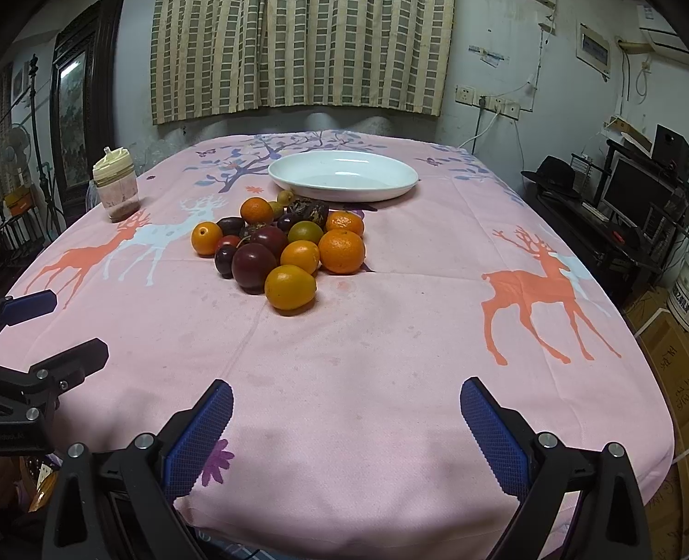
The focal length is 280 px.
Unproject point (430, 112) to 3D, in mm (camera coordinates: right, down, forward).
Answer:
(356, -713, 1010)

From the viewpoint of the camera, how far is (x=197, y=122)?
45.75 inches

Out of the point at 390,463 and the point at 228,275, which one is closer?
the point at 390,463

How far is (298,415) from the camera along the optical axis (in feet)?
0.50

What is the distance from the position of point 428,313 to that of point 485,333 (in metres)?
0.05

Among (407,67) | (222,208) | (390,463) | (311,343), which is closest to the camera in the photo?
(390,463)

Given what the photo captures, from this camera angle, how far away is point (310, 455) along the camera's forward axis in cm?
13.1

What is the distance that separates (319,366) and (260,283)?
0.311 feet

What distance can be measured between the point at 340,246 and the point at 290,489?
0.651ft

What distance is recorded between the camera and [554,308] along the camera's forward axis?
238 millimetres

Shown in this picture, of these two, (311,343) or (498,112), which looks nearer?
(311,343)

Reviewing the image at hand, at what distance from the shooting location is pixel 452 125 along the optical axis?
113.6 centimetres

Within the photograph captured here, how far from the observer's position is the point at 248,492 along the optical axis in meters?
0.11

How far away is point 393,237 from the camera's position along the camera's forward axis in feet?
1.10

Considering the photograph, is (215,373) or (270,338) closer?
(215,373)

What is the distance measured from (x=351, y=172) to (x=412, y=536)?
0.55m

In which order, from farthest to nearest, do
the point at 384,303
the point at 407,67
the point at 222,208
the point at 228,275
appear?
1. the point at 407,67
2. the point at 222,208
3. the point at 228,275
4. the point at 384,303

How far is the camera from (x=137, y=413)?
0.14m

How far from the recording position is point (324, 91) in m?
1.06

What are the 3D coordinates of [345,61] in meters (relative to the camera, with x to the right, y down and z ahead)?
(-0.001, -0.926, 0.933)

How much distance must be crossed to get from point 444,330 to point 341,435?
118 millimetres

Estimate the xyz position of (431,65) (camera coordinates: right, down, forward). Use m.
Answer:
(0.354, -0.903, 0.890)

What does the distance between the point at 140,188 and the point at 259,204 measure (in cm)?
41.4
